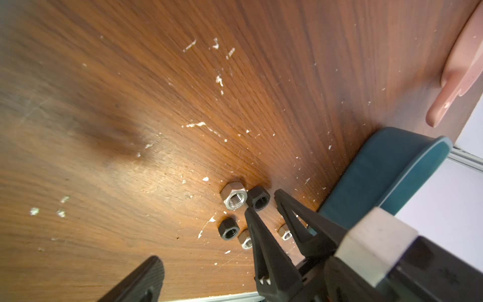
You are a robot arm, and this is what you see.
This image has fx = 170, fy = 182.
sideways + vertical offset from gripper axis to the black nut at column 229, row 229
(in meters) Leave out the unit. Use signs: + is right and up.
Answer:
(-0.014, -0.057)
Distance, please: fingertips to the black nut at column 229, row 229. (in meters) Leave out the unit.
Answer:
0.095
